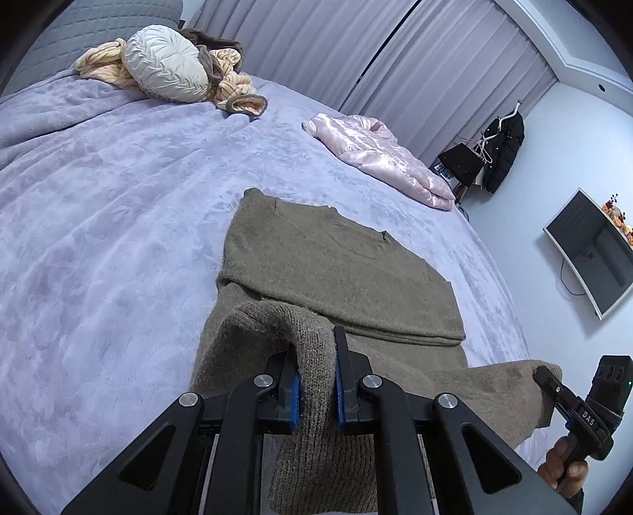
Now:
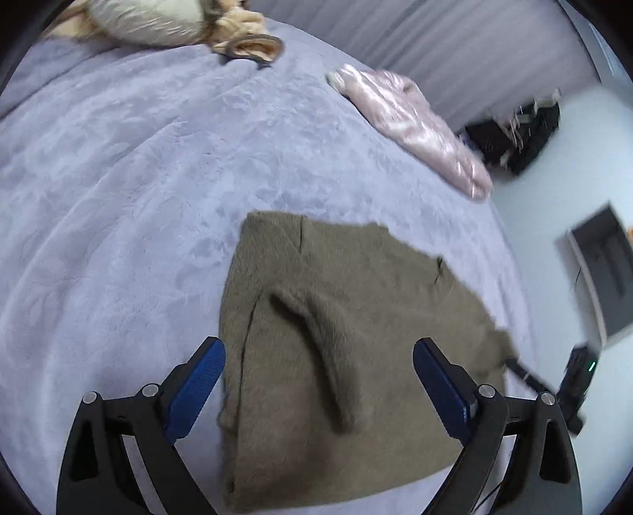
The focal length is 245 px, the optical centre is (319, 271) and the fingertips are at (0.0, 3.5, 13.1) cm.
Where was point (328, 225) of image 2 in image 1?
[293, 203]
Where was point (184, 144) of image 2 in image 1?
[208, 159]
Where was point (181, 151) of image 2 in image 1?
[207, 162]
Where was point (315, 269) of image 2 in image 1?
[284, 218]
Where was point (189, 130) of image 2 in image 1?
[210, 153]
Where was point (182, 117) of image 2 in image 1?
[204, 147]
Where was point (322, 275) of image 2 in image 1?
[288, 221]
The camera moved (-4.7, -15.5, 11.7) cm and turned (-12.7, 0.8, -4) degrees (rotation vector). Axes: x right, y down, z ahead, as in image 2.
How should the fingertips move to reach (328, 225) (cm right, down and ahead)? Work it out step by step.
In image 1: (293, 203)
Lens distortion: small
Corrected for the turn = (293, 203) rotated by (12.7, -0.8, 4) degrees = (294, 137)
Disparity in y = 137 - 225 = -88 px
Pixels from centre = 137 - 271 = -134 px
Depth = (focal length * move down - pixels from centre * move ahead) / disparity = (245 * (-15.5) - (-134) * 11.7) / (-88) = (-3797.5 - (-1567.8)) / (-88) = -2229.7 / (-88) = 25.3 cm
Right of the camera = (x - centre x) * depth / focal length = (328 - 319) * 25.3 / 245 = 0.9 cm
Down from the camera = (y - centre y) * depth / focal length = (225 - 271) * 25.3 / 245 = -4.8 cm
Offset = (right, down, depth) - fingertips = (0.9, -4.8, 25.3) - (0.0, 3.5, 13.1) = (0.9, -8.3, 12.2) cm
Is that point where the fingertips would close? no
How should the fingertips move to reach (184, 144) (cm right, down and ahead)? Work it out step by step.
In image 1: (208, 159)
Lens distortion: too large to triangulate
Depth by eye: about 19.1 cm
Right of the camera: about -13.3 cm
Down from the camera: about -12.5 cm
Offset = (right, down, depth) - fingertips = (-13.3, -12.5, 19.1) - (0.0, 3.5, 13.1) = (-13.3, -16.0, 6.0) cm
Is that point where the fingertips would close? no
